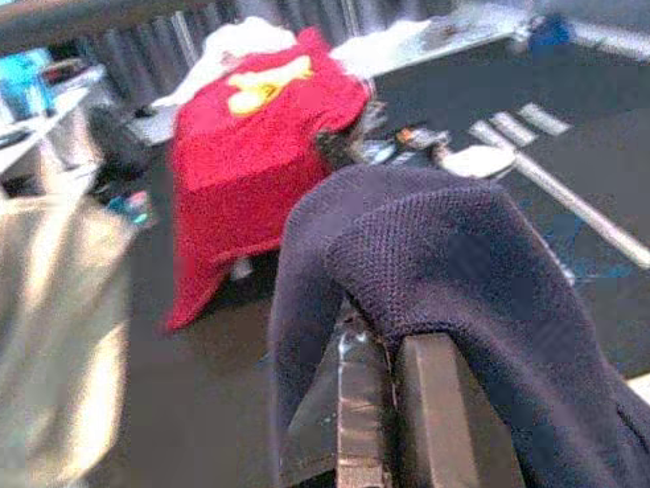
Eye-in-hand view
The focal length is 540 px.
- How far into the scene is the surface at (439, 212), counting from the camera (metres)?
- 0.10 metres.
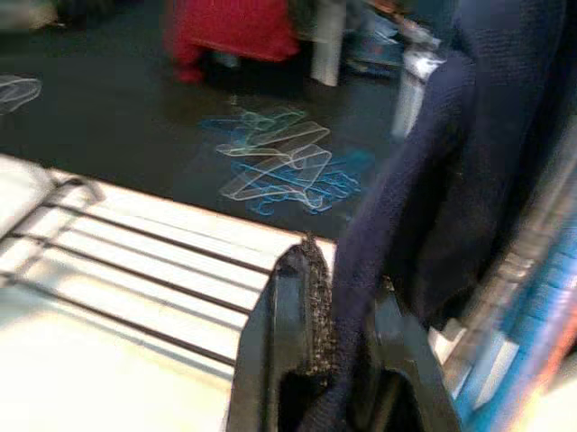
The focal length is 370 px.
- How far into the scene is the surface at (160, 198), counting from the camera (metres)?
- 1.06 metres.
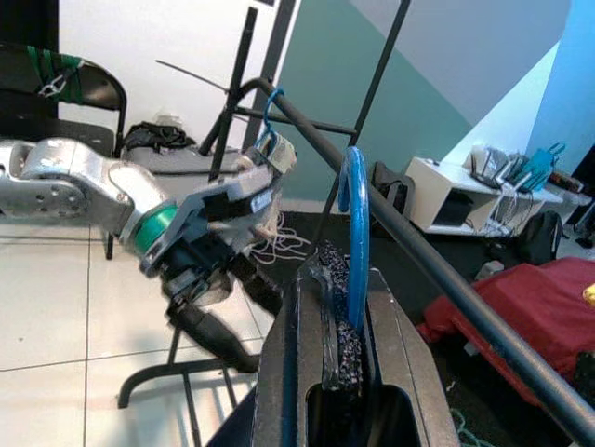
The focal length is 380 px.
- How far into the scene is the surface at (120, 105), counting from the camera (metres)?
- 1.13 metres.
